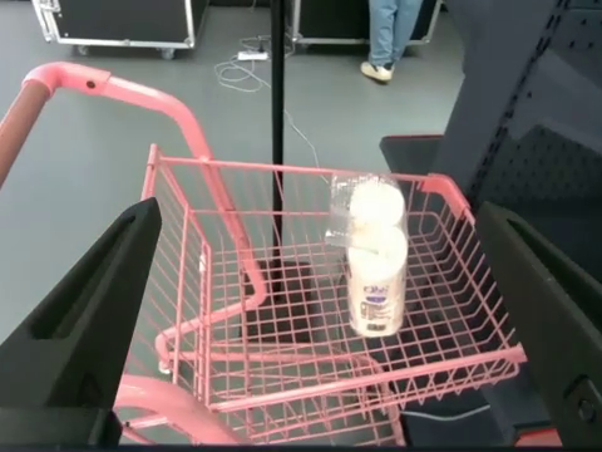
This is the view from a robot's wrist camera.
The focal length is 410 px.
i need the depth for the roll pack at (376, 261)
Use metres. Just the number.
0.48
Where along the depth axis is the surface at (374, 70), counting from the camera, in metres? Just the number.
2.33
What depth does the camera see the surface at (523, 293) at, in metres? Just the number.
0.10
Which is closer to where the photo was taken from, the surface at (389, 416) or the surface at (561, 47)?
surface at (561, 47)
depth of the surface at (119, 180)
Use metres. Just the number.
1.71
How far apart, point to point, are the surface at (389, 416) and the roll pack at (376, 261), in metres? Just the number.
0.67
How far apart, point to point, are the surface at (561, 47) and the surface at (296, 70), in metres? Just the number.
2.02
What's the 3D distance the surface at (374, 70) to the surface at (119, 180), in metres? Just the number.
1.49
